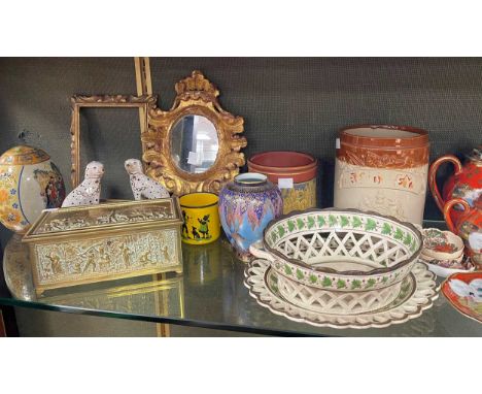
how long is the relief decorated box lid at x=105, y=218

approx. 23.4 cm

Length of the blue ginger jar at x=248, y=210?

approx. 13.2 cm

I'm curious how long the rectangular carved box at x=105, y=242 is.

approx. 22.6 cm

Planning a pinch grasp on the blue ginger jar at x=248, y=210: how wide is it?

approx. 9.1 cm

